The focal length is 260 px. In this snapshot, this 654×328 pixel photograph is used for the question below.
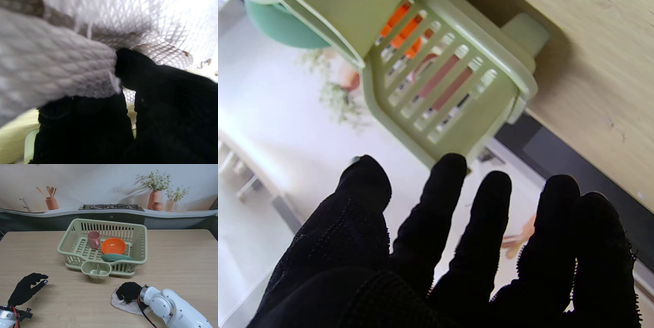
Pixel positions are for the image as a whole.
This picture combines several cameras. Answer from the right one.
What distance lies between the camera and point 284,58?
86.8cm

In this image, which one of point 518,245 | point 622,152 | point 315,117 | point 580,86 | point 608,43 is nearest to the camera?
point 608,43

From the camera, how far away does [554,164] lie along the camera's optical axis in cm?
64.1

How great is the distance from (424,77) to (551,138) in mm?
483

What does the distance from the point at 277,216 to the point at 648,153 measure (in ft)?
3.313

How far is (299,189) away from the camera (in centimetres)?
88.2

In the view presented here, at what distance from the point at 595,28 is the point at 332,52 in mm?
814

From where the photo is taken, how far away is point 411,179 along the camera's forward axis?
2.631ft

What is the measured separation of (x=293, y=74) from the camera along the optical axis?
86.7 centimetres

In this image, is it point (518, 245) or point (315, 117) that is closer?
point (518, 245)

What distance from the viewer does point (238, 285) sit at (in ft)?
2.813

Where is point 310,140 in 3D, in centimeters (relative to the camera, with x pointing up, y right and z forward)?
(7.9, -42.0, 87.8)

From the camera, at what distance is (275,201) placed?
2.935 ft

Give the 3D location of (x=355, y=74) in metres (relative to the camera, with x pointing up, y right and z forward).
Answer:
(0.288, -0.258, 0.843)

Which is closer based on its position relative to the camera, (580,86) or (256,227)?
(580,86)

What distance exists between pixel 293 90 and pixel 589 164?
3.009 ft

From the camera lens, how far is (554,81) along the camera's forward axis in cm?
35.8
